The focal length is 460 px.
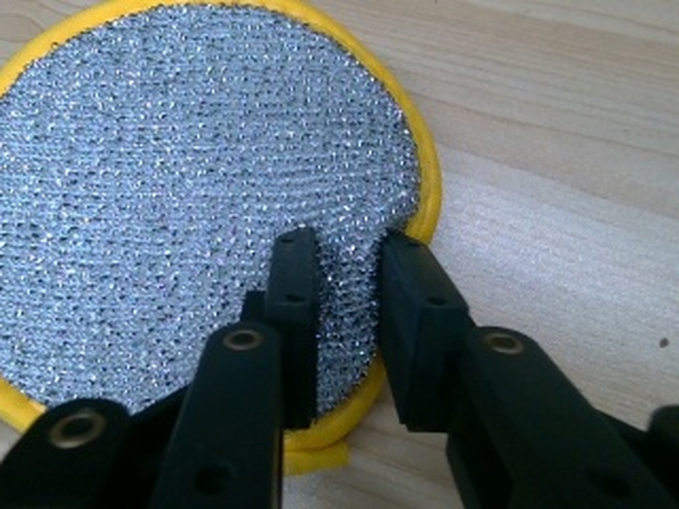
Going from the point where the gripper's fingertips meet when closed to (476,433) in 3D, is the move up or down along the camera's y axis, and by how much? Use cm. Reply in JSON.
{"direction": "down", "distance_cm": 1.9}

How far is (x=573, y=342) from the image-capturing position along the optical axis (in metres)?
0.116

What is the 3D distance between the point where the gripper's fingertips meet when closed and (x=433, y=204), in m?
0.034

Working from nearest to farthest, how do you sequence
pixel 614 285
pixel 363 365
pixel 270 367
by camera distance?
pixel 270 367, pixel 363 365, pixel 614 285

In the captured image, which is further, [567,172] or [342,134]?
[567,172]

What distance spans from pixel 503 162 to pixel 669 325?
2.21 inches

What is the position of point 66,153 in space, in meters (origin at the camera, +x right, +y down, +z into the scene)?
(-0.062, -0.023, 0.100)

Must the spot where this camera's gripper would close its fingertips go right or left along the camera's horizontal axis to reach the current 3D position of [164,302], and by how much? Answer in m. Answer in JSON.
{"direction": "left", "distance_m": 0.039}

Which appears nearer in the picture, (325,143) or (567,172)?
(325,143)

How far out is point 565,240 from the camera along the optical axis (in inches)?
4.81

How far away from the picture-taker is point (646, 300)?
0.117 metres

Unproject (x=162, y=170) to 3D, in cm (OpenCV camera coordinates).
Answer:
(-3.9, -1.9, 10.0)

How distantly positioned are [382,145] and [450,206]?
3.4cm

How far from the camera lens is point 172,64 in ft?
0.338

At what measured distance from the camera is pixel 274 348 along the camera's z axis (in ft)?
0.225

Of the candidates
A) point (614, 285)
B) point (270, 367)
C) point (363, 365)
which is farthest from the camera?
point (614, 285)

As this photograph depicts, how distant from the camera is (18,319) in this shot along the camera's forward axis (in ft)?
0.318

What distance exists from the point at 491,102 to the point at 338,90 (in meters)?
0.052

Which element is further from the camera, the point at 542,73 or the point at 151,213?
the point at 542,73

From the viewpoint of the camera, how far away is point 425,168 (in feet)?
0.392

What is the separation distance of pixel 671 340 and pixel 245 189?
10.7cm

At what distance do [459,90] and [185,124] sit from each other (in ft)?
0.258

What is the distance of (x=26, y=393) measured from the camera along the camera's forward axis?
9.6 cm

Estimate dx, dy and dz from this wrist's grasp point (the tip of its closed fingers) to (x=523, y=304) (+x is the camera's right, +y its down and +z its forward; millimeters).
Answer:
(45, 4, 7)

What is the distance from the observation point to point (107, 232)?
0.322ft

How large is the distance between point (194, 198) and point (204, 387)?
5.2 cm

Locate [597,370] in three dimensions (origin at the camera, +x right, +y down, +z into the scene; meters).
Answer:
(0.062, 0.028, 0.114)
